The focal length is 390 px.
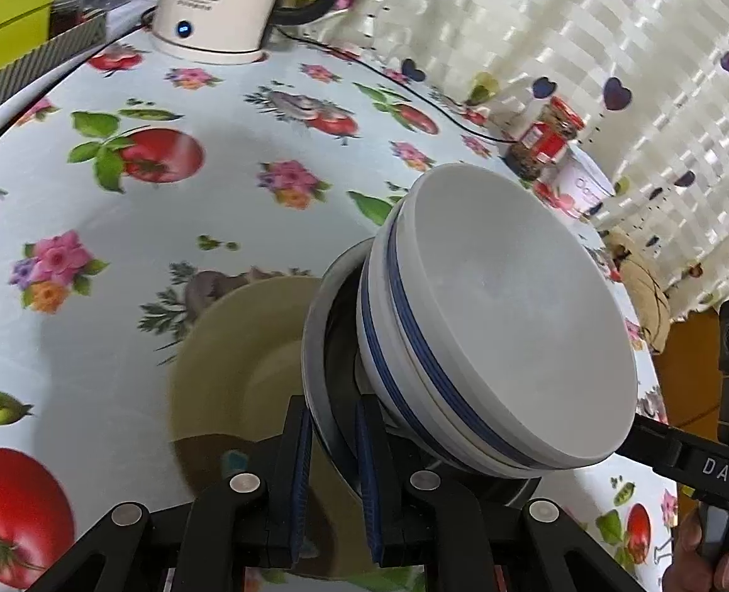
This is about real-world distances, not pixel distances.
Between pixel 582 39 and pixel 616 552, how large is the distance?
2.253 feet

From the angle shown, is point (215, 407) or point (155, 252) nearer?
point (215, 407)

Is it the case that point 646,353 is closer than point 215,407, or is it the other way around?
point 215,407

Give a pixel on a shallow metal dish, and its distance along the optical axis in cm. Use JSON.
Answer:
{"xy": [316, 352], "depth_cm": 12.5}

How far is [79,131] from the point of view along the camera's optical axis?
21.6 centimetres

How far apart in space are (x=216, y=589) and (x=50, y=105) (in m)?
0.36

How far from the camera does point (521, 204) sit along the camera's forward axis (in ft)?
0.51

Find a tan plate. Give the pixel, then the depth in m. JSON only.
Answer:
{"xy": [238, 364], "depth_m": 0.161}

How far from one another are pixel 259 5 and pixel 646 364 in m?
0.66

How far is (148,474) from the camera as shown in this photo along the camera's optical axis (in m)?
0.14

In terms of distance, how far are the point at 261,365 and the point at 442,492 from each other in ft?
0.38

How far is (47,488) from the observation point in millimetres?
111

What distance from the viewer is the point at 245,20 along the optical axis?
0.32 metres

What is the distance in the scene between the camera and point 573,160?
519 mm

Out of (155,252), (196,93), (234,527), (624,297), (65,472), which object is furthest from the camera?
(624,297)

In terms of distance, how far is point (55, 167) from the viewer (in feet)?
0.63

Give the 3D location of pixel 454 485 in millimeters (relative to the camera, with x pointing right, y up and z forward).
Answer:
(20, -41, 76)

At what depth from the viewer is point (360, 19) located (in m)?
0.47

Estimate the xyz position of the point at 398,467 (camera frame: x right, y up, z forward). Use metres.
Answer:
(0.008, -0.040, 0.084)
